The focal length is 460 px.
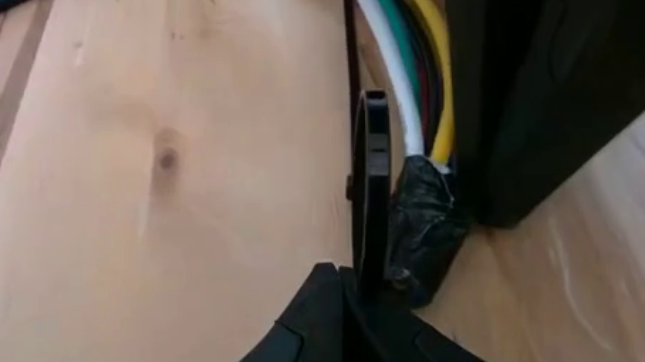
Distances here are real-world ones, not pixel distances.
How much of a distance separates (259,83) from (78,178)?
6.3 centimetres

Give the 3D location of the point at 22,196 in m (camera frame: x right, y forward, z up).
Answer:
(-0.086, 0.126, -0.004)

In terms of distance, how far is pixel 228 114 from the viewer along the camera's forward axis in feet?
0.47

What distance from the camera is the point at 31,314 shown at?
0.11m

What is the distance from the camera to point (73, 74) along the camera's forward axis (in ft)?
0.50

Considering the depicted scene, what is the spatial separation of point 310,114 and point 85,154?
0.07 meters

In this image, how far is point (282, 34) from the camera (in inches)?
6.52

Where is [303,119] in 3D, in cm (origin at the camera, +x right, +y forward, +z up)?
(-0.6, 14.5, 1.9)

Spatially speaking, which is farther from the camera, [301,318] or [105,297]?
[105,297]

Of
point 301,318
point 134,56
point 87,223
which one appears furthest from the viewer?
point 134,56

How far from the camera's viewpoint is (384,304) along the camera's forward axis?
3.24 inches

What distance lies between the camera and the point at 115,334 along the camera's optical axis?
10.7cm

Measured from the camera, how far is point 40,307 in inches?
4.30

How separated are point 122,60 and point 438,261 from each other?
124 millimetres

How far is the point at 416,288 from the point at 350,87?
0.08 metres

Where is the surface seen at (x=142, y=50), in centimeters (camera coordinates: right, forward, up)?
(-6.2, 15.9, 4.5)

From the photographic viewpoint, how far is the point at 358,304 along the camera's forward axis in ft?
0.27

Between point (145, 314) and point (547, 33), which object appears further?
point (145, 314)

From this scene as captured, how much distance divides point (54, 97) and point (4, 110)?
0.02 m

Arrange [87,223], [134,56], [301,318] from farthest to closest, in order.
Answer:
[134,56] > [87,223] > [301,318]

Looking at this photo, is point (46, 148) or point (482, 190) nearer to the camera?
point (482, 190)

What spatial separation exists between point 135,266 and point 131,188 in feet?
0.08

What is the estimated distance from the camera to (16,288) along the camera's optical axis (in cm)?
11.1
